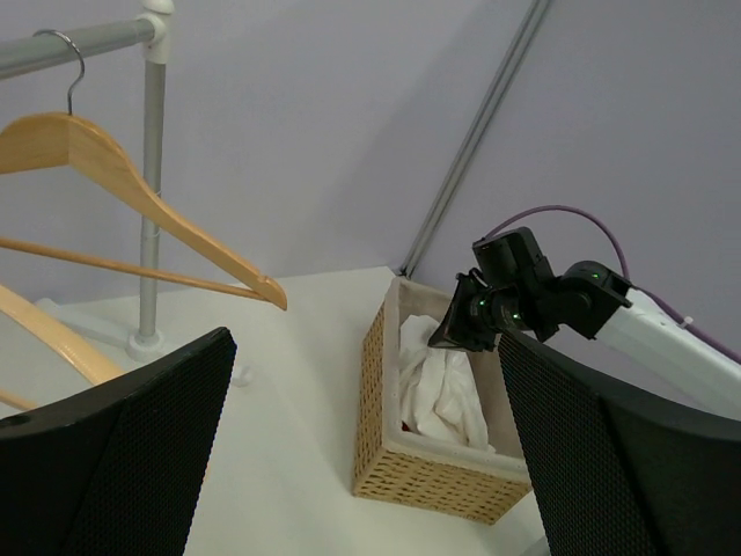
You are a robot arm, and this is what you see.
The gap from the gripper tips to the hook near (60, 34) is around 35.5cm.
